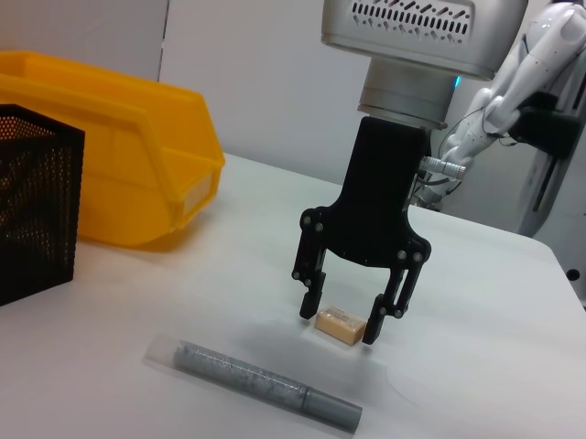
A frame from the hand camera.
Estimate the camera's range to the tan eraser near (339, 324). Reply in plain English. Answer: Depth: 0.399 meters.
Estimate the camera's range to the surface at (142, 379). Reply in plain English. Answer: Depth: 0.319 meters.
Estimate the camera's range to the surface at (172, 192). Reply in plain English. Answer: Depth: 0.432 meters.
